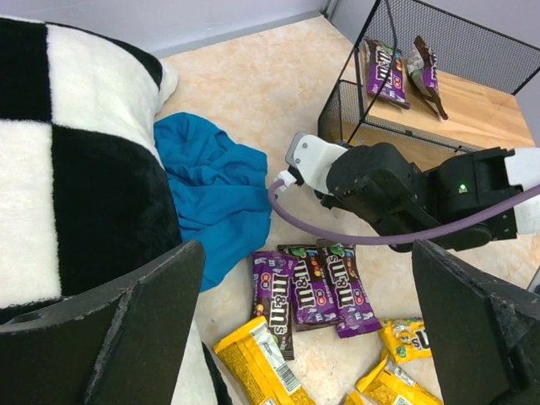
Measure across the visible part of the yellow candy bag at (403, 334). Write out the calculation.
True size ≈ 5.2 cm
Opposite edges: (400, 319), (409, 360)
Apparent size = √((409 - 400)² + (360 - 319)²) = 42 px
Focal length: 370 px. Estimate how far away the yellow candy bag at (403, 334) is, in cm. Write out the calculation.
Depth = focal length · true size / apparent size = 370 · 5.2 / 42 = 45.8 cm
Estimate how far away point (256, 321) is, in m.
0.424
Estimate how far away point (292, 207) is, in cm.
55.2
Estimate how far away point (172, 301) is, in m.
0.113
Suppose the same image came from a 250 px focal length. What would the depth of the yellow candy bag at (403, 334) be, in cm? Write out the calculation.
Depth = focal length · true size / apparent size = 250 · 5.2 / 42 = 31.0 cm
